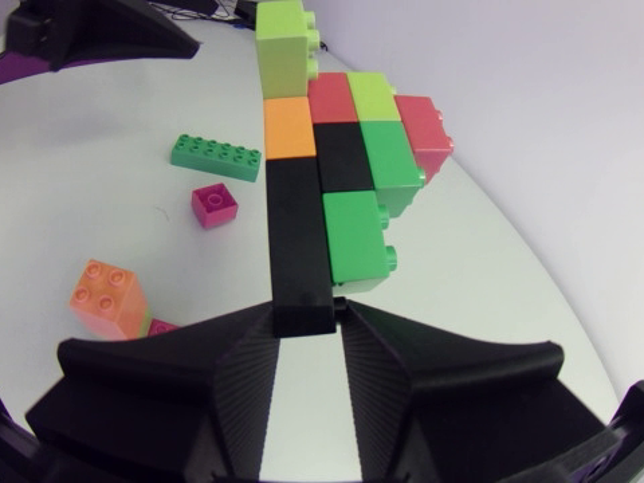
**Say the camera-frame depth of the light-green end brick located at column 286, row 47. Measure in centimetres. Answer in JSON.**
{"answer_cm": 11.0}

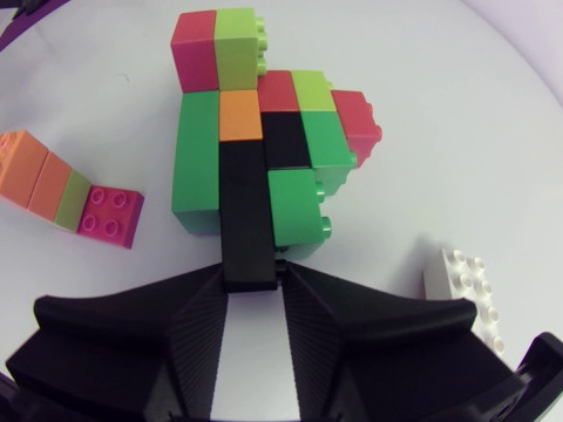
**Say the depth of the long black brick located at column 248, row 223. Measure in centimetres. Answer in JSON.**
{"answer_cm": 11.2}

